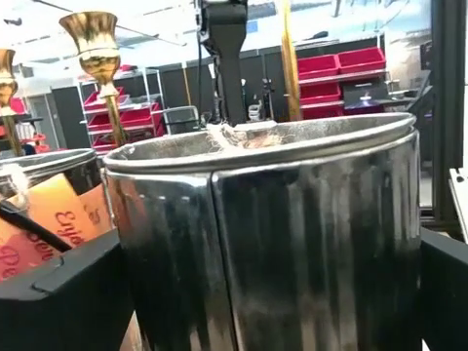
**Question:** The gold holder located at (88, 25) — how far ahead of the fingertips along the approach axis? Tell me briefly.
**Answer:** Close to 111 mm.

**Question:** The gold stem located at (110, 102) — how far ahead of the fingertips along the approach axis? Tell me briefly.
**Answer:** Close to 109 mm.

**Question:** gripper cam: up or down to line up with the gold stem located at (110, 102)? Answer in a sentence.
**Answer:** Go up to aim at the gold stem located at (110, 102).

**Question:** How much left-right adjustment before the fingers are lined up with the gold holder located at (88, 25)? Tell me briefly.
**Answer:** About 101 mm to the left, I think.

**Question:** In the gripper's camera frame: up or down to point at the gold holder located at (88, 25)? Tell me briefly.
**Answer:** In the picture, up.

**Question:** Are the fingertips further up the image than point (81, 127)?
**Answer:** No.

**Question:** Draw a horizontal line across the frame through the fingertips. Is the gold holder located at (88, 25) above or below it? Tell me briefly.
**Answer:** The gold holder located at (88, 25) appears above the fingertips in the frame.

